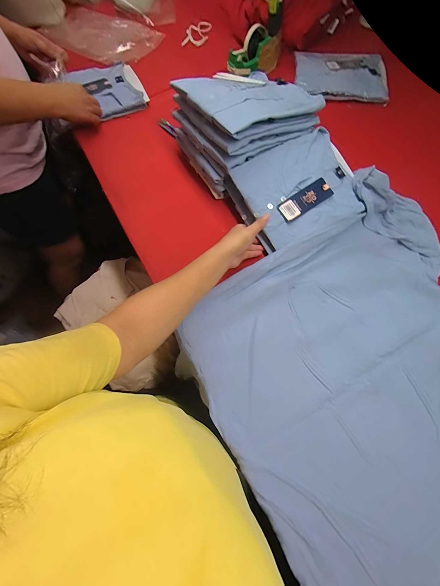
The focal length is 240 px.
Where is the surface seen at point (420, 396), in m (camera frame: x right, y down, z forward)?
(0.344, 0.178, 0.412)

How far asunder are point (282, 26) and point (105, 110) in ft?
1.89

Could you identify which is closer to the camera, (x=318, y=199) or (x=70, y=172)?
(x=318, y=199)

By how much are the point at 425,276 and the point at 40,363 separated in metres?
0.64

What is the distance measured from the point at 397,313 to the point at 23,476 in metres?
0.56

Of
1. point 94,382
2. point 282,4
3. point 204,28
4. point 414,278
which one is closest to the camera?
point 94,382

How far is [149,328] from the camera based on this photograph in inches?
13.25

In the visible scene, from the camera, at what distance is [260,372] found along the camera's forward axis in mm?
443

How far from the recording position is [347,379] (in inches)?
16.58

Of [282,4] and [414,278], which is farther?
[282,4]

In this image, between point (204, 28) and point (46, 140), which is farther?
point (204, 28)

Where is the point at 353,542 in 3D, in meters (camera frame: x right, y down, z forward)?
(0.199, 0.372, 0.359)

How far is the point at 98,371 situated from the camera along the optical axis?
0.847 feet

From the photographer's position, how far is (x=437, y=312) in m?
0.45

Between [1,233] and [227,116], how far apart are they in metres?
1.19

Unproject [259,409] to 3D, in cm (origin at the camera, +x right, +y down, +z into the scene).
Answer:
(6.9, 20.3, 41.7)

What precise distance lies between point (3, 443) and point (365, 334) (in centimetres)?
50.3

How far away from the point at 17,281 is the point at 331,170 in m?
1.54

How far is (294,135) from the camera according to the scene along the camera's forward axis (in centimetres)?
53.1

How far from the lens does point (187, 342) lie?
463 millimetres

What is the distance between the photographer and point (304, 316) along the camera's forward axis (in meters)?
0.47

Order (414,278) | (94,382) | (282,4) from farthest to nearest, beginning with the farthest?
(282,4) > (414,278) > (94,382)

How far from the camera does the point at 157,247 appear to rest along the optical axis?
2.248ft
